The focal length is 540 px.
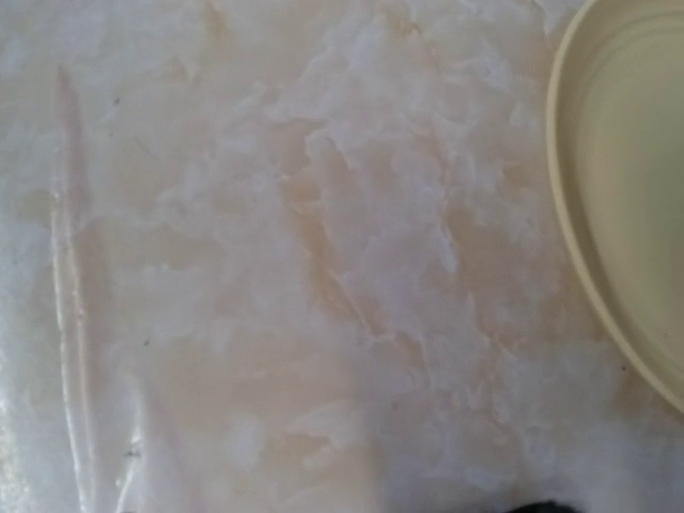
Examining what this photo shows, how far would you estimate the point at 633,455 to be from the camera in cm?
17.7

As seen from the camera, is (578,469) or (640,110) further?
(640,110)

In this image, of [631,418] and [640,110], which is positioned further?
[640,110]

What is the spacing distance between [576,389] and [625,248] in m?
0.055

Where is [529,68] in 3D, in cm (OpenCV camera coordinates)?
(7.7, -7.5, 20.5)

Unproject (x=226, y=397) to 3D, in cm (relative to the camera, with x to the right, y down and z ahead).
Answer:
(-3.6, 4.6, 17.3)

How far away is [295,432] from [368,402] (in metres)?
0.026

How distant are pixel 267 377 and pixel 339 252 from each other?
0.158 ft

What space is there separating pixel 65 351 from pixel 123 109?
8.9 centimetres

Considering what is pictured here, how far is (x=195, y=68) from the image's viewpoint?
196 mm

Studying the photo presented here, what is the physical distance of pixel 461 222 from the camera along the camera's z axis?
19.0 cm

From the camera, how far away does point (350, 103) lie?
7.74 inches

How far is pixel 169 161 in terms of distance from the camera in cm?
18.8

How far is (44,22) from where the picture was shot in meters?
0.197

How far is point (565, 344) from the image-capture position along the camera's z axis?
0.602 feet

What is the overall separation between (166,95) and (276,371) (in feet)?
0.354

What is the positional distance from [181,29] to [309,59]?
0.052 metres

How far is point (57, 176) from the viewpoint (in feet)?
0.604

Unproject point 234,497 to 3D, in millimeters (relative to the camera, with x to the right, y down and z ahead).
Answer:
(-33, 78, 166)

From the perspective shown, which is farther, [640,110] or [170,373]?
[640,110]

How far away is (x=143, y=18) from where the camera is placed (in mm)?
199
